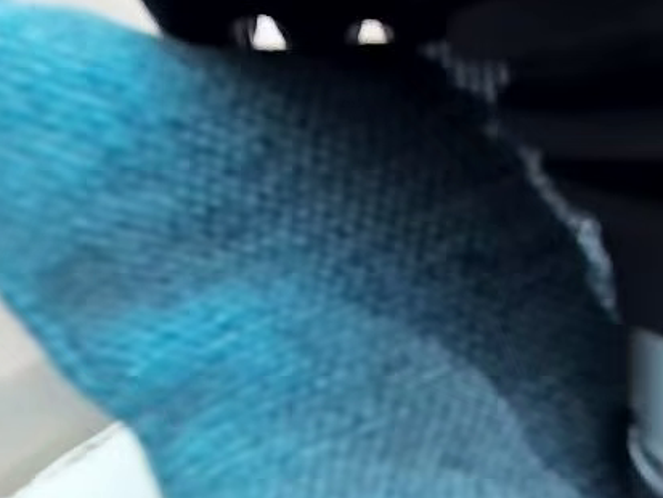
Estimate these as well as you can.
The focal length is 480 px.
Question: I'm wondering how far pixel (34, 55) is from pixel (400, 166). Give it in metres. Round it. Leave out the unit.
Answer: 0.06

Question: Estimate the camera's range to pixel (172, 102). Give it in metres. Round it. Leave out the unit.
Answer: 0.09

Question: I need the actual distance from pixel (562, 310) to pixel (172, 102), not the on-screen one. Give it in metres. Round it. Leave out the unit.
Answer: 0.08

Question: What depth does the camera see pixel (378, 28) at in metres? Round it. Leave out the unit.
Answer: 0.08

